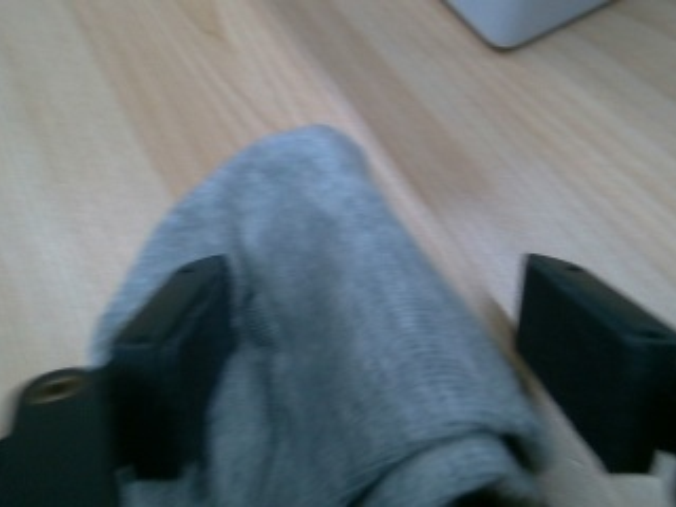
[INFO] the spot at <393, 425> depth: 7.2cm
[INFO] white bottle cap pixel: no white bottle cap in view
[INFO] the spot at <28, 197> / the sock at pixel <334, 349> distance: 10.6cm
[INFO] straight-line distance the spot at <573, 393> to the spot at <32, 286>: 12.9cm
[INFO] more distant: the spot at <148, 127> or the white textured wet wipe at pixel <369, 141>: no white textured wet wipe in view
